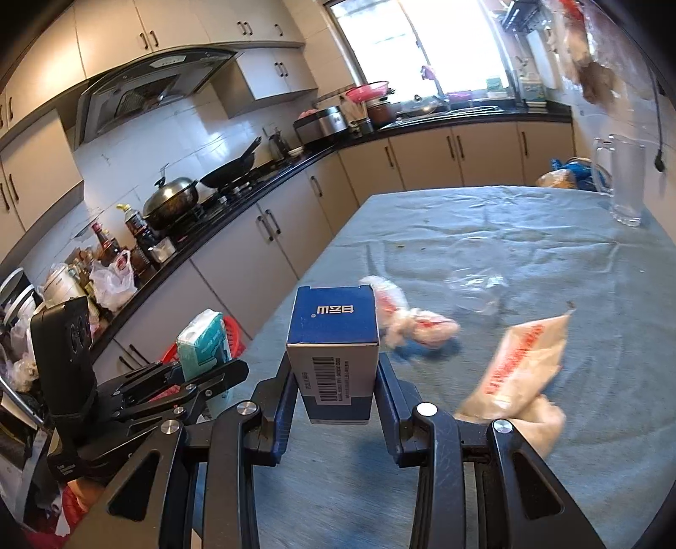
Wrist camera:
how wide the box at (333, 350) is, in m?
0.034 m

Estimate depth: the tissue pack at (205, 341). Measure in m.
0.159 m

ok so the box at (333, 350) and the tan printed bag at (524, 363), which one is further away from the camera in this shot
The tan printed bag

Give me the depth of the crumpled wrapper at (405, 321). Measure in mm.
229 mm

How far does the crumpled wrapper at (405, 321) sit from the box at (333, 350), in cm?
15.1 cm

